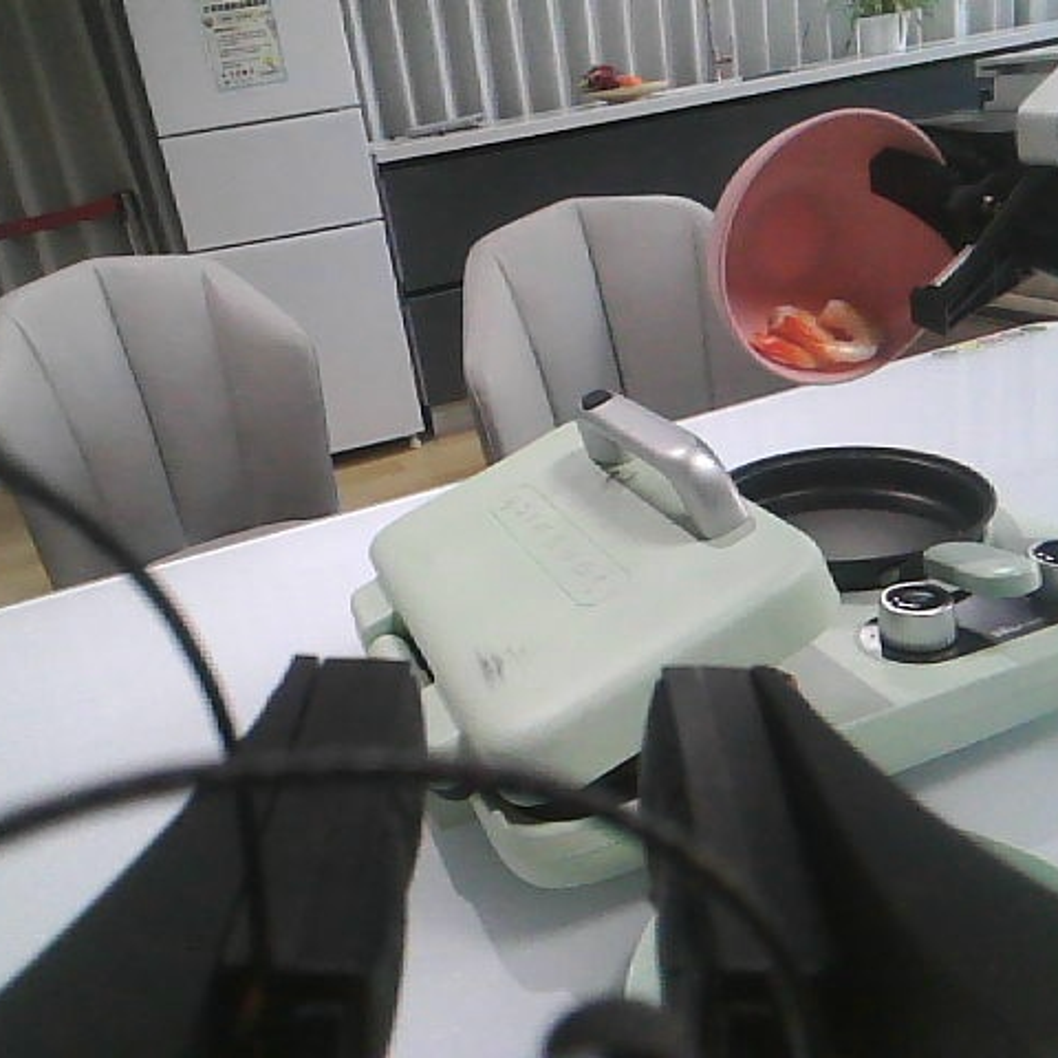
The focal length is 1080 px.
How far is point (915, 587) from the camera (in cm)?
50.9
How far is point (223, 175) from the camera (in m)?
3.080
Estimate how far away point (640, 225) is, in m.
1.492
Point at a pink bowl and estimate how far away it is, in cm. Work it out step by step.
Position in the image: (803, 232)
Edge pixels: (812, 121), (847, 381)
Size in the image = √((847 - 812)² + (381 - 121)²) = 262 px
Actual size ≈ 12.7 cm
Depth = focal length · actual size / size in the image = 1080 · 12.7 / 262 = 52.4 cm
